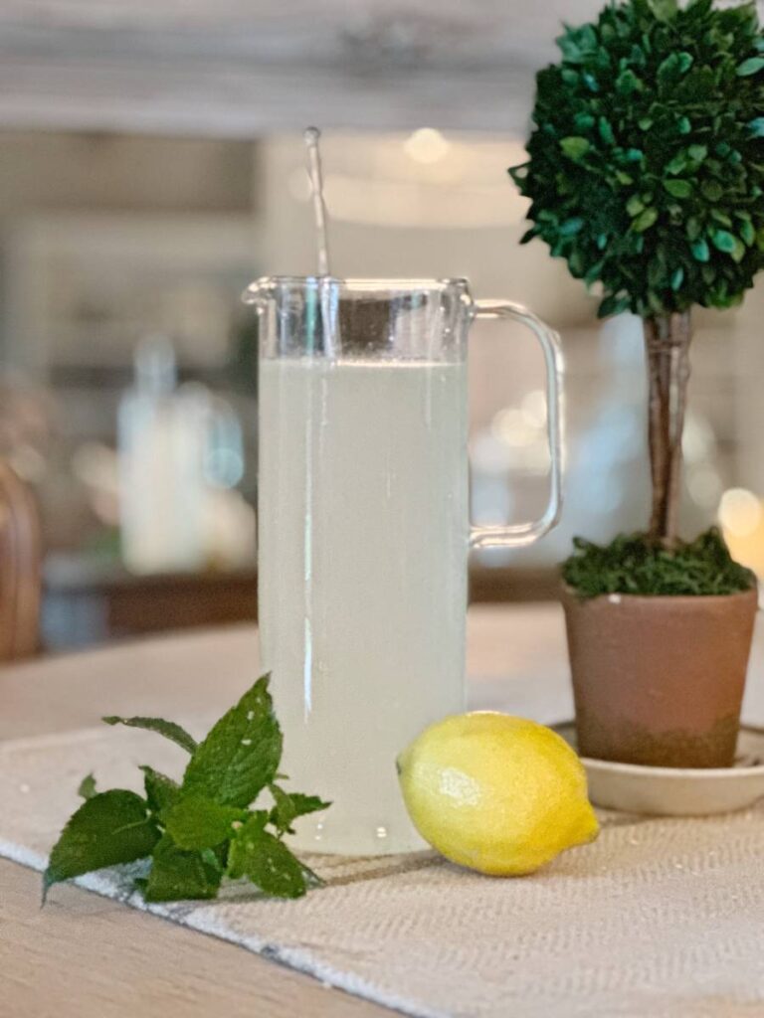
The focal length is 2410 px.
### Can I get the width of the yellow lemon? (in centimetres) A rough figure will do.
approx. 6 centimetres

### Measure longest side of the glass pitcher. (in centimetres) A rough figure will do.
approx. 24 centimetres

### Please report the distance between the lens and the mint sprig. (in centimetres) A rough figure will do.
approx. 94 centimetres

### how far apart the glass pitcher seen at (371, 529) and the mint sprig seen at (196, 813)
(in centimetres) A rough figure will do.
approx. 15 centimetres

